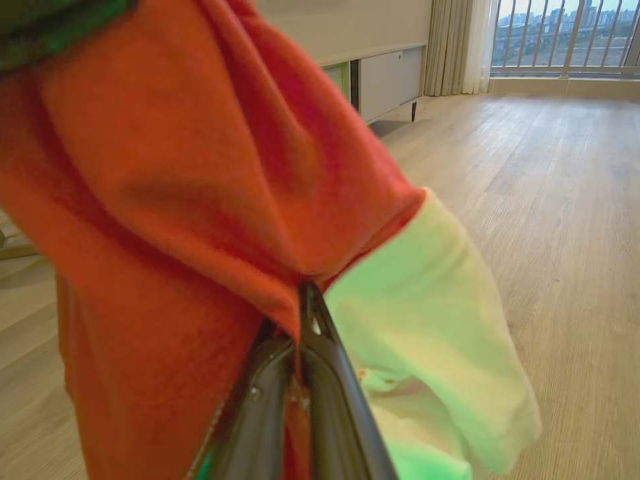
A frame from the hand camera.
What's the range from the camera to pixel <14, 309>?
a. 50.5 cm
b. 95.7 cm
b. 95.7 cm

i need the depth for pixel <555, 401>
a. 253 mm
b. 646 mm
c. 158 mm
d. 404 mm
b. 646 mm

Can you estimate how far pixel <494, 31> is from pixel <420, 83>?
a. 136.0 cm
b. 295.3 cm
a. 136.0 cm

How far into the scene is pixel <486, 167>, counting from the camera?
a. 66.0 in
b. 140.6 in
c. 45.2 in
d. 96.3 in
a. 66.0 in

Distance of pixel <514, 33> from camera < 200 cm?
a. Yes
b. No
b. No

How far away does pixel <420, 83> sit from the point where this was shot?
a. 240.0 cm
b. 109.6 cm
a. 240.0 cm

